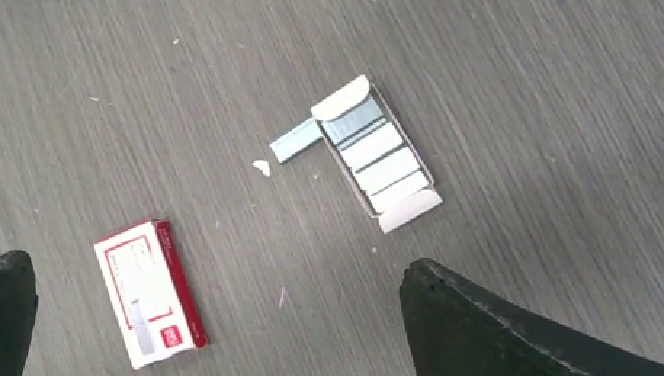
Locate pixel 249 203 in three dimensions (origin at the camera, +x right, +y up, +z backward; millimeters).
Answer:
(-42, -8, -315)

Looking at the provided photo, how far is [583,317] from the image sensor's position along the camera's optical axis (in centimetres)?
28.6

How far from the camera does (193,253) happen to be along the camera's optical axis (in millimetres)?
319

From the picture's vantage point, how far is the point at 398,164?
11.44 inches

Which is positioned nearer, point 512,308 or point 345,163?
point 512,308

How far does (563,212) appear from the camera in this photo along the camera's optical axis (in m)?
0.289

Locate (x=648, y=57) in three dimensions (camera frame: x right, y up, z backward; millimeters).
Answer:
(130, 54, -286)

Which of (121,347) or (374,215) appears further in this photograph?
(121,347)

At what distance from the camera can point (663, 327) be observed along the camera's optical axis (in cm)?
28.1

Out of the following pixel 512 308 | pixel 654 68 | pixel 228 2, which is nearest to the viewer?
pixel 512 308

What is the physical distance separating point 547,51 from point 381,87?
7.2 centimetres

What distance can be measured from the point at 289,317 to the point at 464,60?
0.146 m

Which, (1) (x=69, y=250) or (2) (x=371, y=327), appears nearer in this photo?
(2) (x=371, y=327)

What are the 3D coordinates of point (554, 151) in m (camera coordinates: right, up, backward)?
(0.094, 0.016, -0.291)

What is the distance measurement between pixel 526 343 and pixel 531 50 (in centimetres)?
22.3

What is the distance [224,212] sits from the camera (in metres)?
0.317

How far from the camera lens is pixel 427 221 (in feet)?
0.980

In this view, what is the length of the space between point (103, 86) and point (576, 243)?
0.246 metres

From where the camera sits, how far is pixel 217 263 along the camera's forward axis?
316mm

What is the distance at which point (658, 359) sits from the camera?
11.04 inches

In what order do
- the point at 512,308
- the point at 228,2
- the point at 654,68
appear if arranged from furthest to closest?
the point at 228,2 > the point at 654,68 > the point at 512,308

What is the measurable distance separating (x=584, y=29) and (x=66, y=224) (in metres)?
0.273

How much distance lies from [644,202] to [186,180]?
207mm
